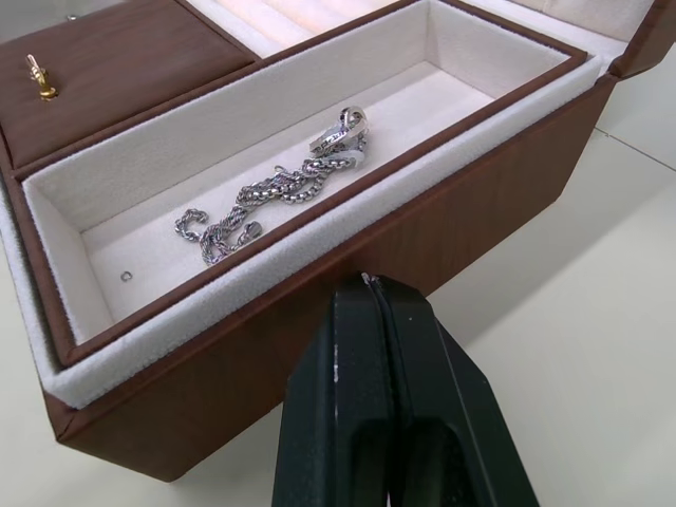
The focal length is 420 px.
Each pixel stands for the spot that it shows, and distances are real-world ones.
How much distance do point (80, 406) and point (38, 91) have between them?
111 mm

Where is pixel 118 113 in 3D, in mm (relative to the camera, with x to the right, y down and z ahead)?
(-65, -42, 121)

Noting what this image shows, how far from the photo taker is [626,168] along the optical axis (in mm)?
164

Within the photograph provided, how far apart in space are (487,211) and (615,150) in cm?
8.8

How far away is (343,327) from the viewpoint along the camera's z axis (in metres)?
0.073

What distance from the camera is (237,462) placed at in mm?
119

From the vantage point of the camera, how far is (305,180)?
0.451 feet

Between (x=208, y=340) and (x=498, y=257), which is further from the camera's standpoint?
(x=498, y=257)

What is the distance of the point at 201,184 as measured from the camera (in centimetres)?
14.0

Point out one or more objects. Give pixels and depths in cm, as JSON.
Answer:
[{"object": "gold knob", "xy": [37, 75], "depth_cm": 13.4}]

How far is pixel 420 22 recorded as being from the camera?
5.87 inches

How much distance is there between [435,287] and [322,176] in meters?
0.054

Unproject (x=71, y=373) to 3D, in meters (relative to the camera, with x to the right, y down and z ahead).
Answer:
(-0.050, 0.023, 0.077)

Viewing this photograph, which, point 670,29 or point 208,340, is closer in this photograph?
point 208,340

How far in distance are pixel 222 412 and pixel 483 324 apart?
3.31 inches

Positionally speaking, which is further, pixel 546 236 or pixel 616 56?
pixel 546 236

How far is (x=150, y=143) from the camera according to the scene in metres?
0.123

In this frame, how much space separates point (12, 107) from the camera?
132mm
